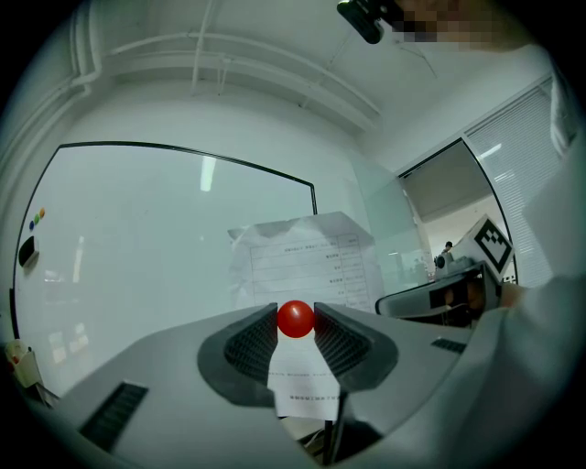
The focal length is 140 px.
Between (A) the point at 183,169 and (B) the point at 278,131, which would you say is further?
(B) the point at 278,131

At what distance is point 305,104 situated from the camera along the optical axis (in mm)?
1518

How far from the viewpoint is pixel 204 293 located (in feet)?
0.926

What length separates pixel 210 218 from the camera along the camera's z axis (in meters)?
0.343

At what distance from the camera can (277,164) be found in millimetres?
1000

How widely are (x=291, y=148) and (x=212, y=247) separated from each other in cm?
115.4

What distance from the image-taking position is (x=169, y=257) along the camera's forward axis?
10.34 inches

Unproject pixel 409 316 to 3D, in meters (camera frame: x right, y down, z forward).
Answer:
(0.124, 0.089, 0.108)

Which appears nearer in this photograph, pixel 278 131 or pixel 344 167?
pixel 278 131

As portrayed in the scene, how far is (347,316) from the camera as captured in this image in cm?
7.5

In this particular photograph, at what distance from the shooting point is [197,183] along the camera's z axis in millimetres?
347

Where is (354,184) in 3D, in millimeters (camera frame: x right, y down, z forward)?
(676, -539, 1407)

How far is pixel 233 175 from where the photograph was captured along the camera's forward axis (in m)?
0.416

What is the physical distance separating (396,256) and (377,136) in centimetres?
178.6

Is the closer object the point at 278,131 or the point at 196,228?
the point at 196,228

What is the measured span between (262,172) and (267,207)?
14.5cm

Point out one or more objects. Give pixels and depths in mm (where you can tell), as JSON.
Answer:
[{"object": "magnet", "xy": [295, 319], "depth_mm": 98}, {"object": "sheet", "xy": [308, 267]}]

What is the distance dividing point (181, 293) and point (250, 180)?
387 mm
